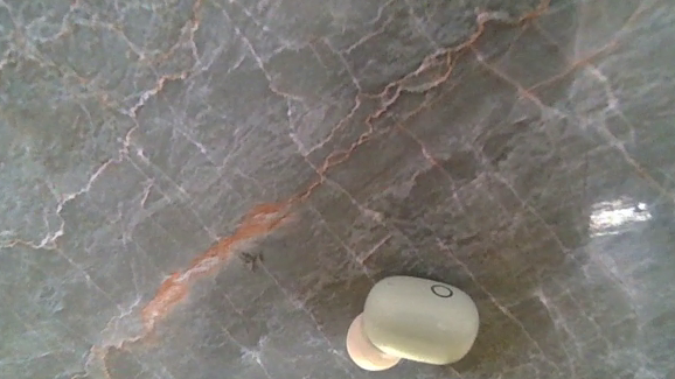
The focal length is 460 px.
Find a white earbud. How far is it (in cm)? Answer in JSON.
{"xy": [419, 320], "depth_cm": 8.6}
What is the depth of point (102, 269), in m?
0.110
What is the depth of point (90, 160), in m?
0.097
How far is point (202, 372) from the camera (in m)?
0.118
